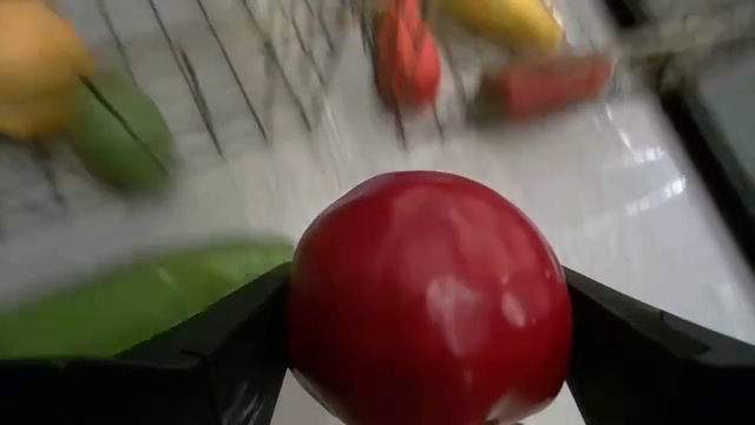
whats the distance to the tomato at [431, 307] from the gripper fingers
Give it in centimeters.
4.2 centimeters

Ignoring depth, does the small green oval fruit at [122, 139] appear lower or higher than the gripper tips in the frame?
higher

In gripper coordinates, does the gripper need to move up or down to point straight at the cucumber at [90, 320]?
down

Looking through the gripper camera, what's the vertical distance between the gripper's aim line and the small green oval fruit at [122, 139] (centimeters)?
2.4 centimeters up

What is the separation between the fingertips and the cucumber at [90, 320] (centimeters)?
13.9 centimeters

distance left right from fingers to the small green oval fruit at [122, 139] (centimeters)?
14.1 centimeters to the left

